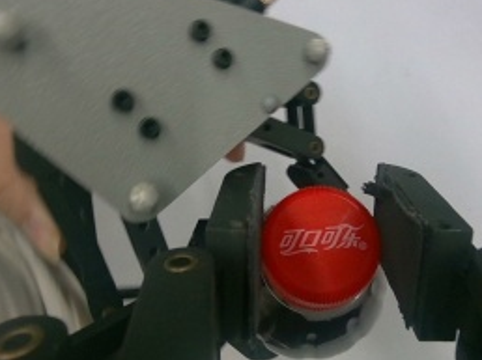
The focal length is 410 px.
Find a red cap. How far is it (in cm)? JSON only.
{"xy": [320, 237], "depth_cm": 11.0}
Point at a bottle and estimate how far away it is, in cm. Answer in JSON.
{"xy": [320, 297], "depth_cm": 10.8}
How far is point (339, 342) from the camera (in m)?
0.144
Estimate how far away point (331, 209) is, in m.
0.112
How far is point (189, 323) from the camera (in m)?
0.068
